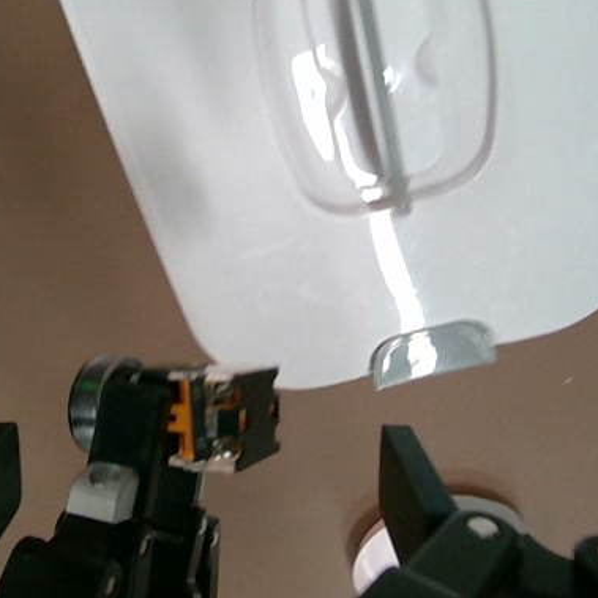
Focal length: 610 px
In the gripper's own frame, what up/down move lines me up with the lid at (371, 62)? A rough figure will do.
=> Up 12 centimeters
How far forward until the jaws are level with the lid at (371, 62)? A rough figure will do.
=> 10 centimeters
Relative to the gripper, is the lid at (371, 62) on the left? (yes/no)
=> No
